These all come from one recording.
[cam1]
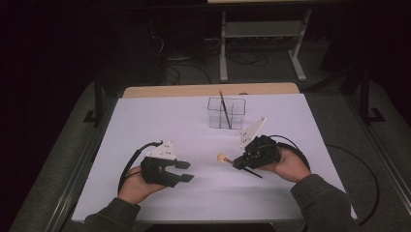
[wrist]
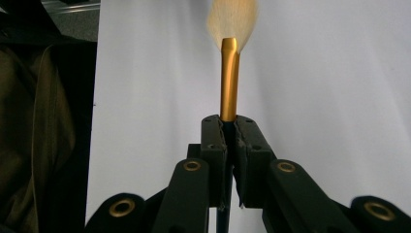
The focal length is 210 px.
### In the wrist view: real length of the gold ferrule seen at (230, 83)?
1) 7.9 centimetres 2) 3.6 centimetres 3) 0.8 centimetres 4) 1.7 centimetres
2

